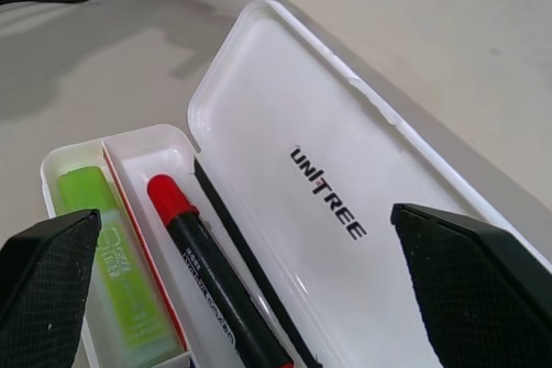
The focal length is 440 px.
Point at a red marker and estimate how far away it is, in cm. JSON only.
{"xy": [217, 286], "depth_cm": 20.2}
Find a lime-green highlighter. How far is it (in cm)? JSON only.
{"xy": [113, 267], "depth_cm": 20.4}
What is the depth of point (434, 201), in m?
0.157
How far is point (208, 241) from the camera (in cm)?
21.8
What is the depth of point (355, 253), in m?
0.182
